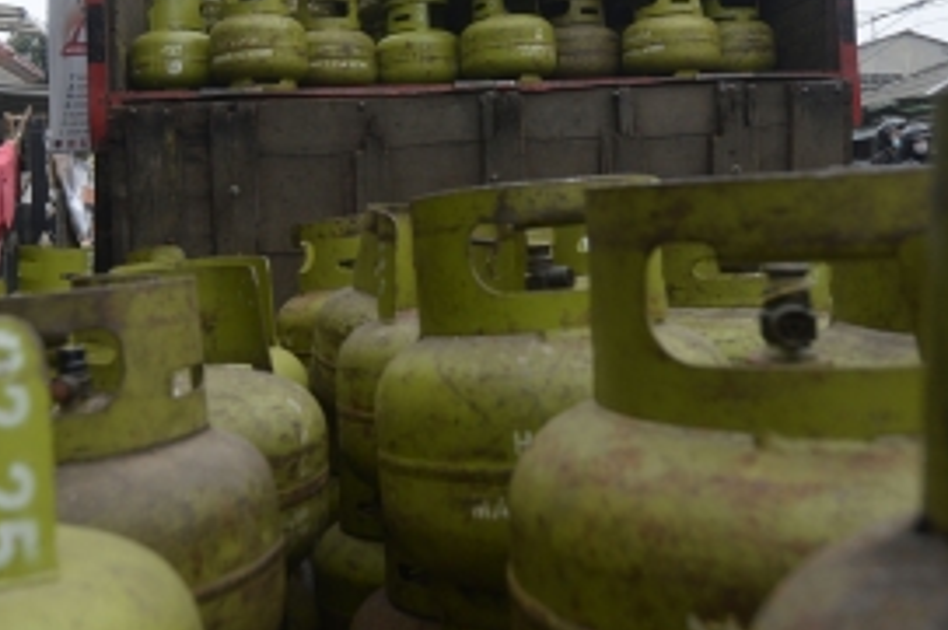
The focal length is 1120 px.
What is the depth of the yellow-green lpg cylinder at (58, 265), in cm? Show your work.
Opposite edges: (16, 269), (91, 266)
Physical size ≈ 24.0 cm
Size in the image = √((91 - 16)² + (269 - 266)²) = 75 px
Depth = focal length · physical size / size in the image = 1120 · 24.0 / 75 = 358.4 cm
